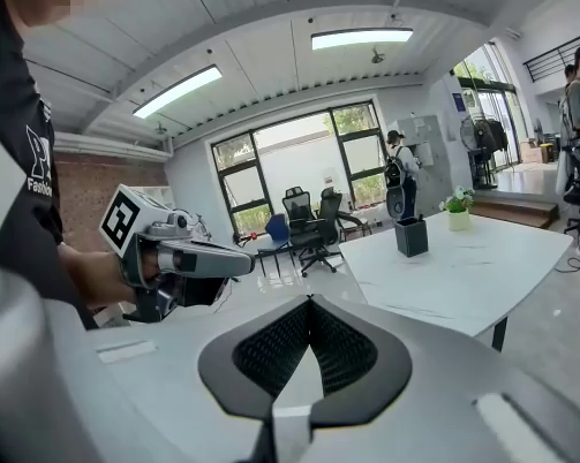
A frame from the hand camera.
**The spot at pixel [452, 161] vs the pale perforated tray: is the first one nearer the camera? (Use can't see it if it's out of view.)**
can't see it

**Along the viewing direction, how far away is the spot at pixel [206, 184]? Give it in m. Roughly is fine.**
3.4 m

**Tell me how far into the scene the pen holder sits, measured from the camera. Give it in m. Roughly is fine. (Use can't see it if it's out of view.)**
0.5 m

